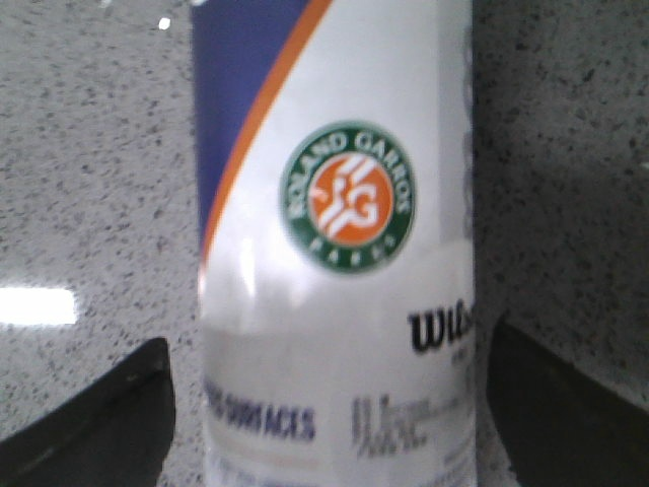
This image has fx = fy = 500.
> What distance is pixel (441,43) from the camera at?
10.0 cm
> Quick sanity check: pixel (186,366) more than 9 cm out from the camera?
yes
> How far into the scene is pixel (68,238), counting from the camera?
20.9 cm
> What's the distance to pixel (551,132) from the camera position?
15.6 cm
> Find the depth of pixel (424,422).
10.2 cm
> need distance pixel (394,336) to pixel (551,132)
9.6 cm
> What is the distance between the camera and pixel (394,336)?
9.9 cm
